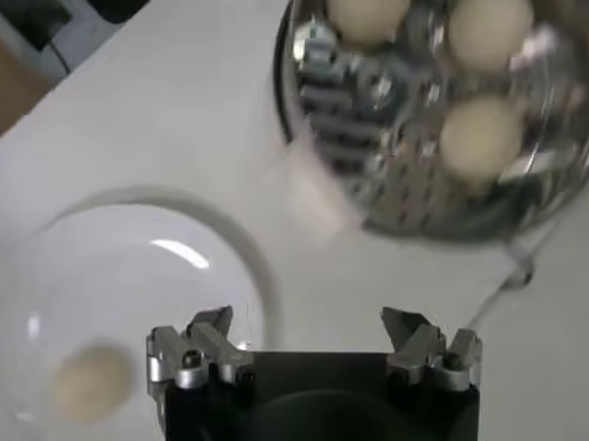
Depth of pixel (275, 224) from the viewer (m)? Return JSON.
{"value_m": 0.504}

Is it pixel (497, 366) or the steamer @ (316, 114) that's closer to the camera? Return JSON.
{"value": "steamer @ (316, 114)"}

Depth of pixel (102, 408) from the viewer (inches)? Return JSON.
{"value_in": 18.2}

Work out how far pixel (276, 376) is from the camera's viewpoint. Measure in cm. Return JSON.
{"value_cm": 15.0}

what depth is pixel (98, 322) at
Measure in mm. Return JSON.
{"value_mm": 466}

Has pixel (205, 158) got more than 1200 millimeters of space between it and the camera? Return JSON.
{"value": false}

